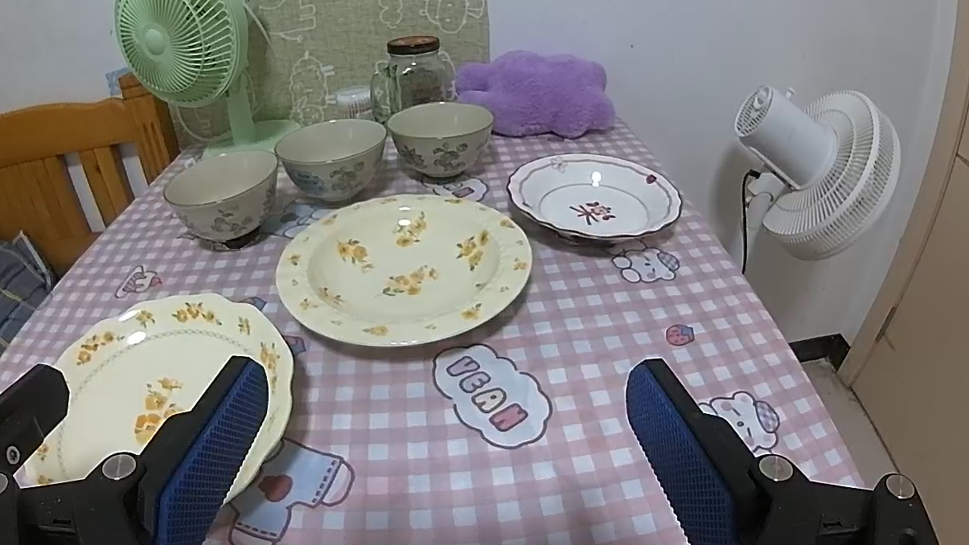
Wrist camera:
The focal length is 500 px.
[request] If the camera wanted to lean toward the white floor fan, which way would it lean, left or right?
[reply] right
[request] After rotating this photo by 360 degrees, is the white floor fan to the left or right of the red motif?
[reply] right
